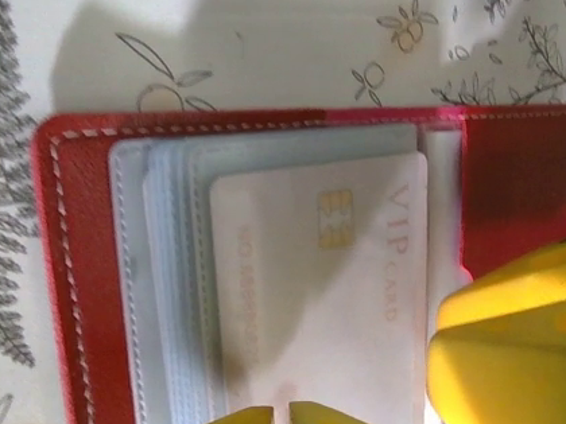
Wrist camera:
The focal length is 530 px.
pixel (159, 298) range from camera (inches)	3.7
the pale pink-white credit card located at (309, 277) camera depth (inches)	4.0
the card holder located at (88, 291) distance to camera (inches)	3.6
